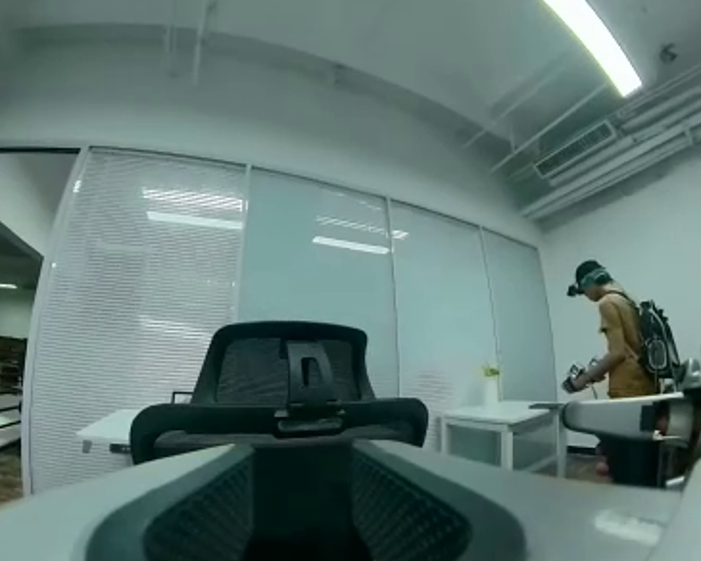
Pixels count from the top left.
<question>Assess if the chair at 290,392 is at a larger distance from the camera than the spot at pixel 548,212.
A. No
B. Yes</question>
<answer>A</answer>
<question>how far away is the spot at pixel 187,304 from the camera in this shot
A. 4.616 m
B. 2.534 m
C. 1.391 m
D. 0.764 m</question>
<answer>C</answer>
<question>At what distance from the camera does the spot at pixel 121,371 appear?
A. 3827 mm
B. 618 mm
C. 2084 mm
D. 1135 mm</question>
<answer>D</answer>
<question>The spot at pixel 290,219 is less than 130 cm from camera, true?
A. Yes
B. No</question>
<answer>B</answer>
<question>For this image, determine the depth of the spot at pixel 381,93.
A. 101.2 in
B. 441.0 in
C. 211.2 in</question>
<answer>A</answer>
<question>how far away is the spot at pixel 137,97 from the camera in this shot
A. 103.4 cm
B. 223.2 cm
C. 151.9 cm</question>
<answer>C</answer>
